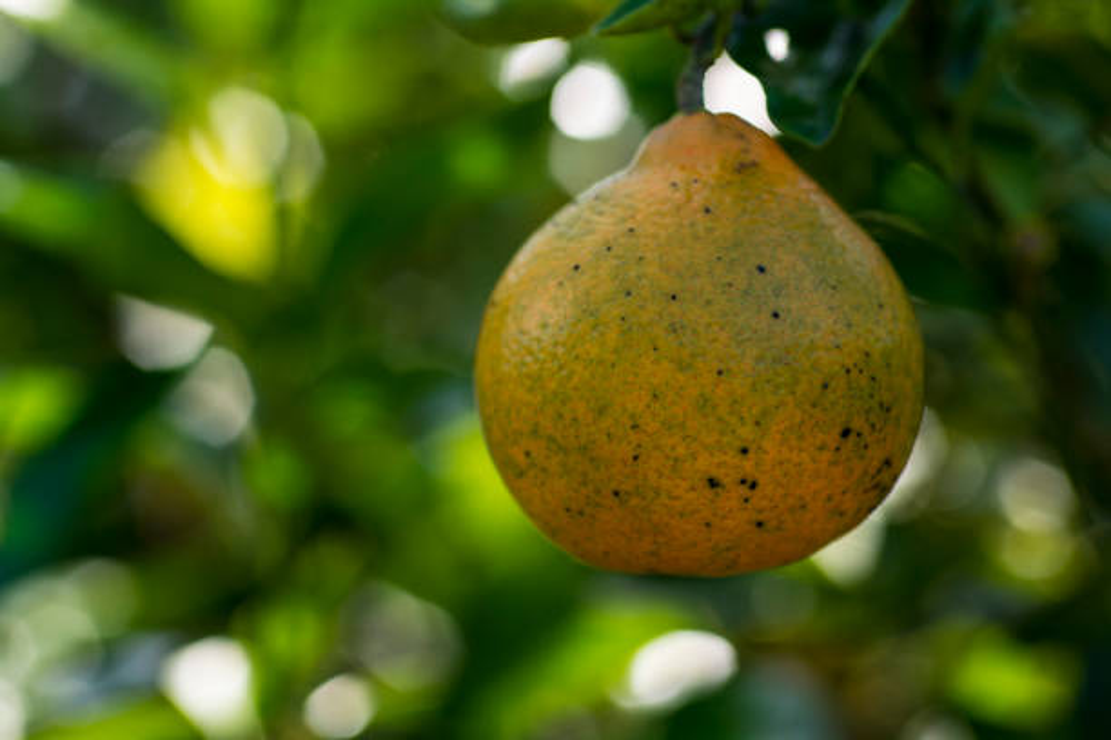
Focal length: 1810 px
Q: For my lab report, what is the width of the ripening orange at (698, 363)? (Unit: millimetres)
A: 73
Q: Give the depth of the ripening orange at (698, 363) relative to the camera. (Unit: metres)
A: 0.289
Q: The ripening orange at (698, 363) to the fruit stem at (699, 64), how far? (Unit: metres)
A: 0.055
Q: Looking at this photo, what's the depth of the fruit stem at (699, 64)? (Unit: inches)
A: 12.2
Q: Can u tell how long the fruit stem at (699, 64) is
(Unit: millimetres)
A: 18
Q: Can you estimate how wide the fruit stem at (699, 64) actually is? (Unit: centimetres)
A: 0.4
